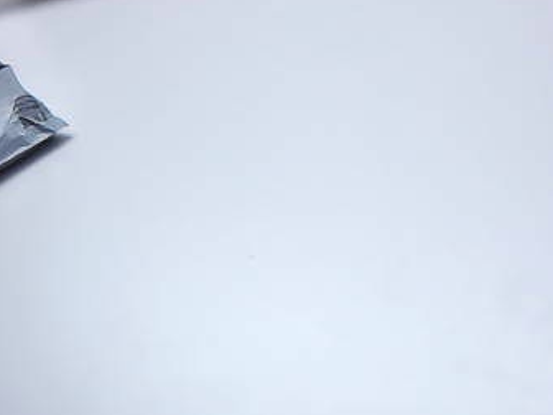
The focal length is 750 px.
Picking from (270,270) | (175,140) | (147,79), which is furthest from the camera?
(147,79)

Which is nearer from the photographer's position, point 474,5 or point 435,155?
point 435,155

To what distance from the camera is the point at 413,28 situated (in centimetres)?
58.0

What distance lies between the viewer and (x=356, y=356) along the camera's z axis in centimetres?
35.0

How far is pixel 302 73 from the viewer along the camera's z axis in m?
0.595

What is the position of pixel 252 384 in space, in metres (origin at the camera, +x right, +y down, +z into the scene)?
(-0.012, 0.087, 0.362)

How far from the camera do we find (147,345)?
418 mm

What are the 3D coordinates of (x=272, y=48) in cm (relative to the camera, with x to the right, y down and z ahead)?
(-0.3, -13.4, 65.2)

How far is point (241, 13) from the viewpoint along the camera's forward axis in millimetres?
740

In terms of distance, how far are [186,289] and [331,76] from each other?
218mm

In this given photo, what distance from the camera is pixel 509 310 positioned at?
0.335 metres

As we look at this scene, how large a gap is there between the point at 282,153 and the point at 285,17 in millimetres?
223

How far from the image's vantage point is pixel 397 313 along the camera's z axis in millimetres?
360

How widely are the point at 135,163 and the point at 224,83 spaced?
0.350 ft

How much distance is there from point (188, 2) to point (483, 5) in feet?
1.198

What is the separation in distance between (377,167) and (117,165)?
0.765 feet

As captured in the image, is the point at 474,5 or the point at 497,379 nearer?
the point at 497,379

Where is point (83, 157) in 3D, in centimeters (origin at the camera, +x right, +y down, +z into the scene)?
(-16.1, -4.1, 63.5)

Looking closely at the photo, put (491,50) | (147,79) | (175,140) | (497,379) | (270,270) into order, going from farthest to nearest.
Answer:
(147,79) > (175,140) > (491,50) > (270,270) > (497,379)

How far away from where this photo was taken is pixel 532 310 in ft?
1.082

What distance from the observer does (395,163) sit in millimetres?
455

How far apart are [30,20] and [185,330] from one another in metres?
0.726

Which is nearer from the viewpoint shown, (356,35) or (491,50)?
(491,50)
